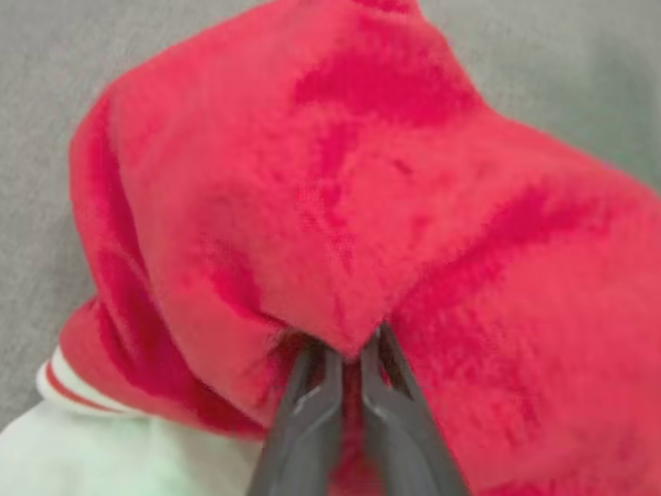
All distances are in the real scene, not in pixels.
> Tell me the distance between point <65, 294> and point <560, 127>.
Roughly 21.9 centimetres.
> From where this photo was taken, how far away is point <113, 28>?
Around 21.8 centimetres.
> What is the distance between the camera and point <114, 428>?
That's 12.9 centimetres.
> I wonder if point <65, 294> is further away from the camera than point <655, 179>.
No.
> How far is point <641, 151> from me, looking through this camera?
22.7 centimetres, roughly.
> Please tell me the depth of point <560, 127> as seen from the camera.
Maybe 22.3 centimetres.
